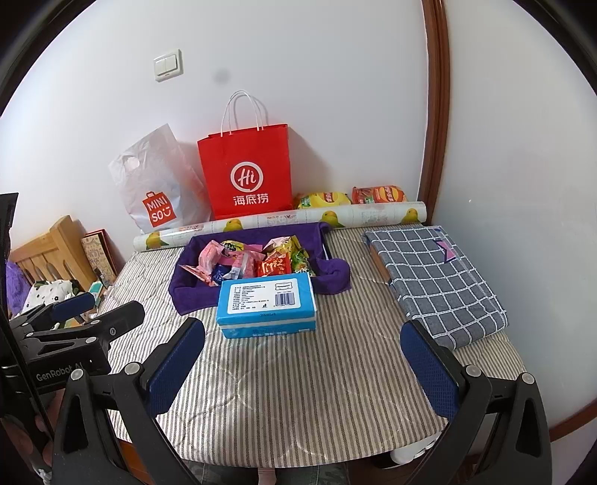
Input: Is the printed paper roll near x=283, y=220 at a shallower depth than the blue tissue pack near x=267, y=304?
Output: nope
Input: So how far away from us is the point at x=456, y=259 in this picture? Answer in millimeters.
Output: 450
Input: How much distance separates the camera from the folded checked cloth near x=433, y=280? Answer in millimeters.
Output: 411
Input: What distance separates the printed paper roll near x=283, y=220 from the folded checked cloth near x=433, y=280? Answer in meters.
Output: 0.379
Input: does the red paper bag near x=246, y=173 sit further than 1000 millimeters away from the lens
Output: nope
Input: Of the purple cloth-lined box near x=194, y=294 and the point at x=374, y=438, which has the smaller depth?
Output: point at x=374, y=438
